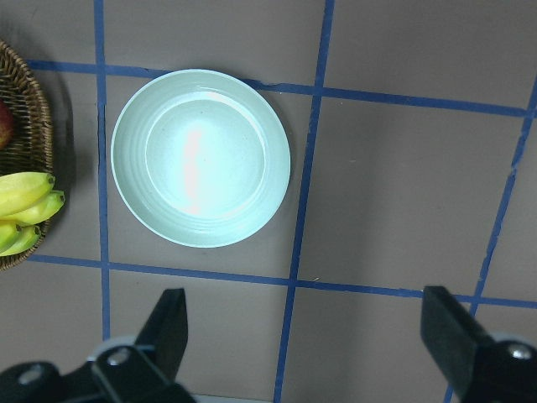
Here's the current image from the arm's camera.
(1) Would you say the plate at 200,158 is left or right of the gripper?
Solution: left
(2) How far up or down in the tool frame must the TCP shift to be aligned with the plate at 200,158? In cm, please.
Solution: 2.6 cm up
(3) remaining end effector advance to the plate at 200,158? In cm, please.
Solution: ~29.3 cm
